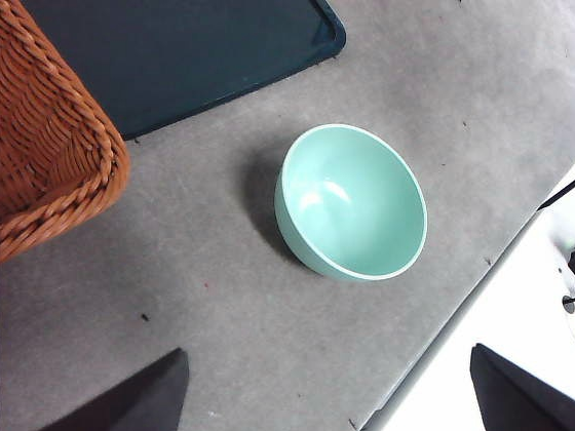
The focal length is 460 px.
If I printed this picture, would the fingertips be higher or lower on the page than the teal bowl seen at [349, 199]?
lower

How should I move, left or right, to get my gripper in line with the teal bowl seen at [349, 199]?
right

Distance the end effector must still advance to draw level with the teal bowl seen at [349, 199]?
around 27.0 centimetres

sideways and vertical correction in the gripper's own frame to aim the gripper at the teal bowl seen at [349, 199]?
1.4 centimetres right; 2.7 centimetres down

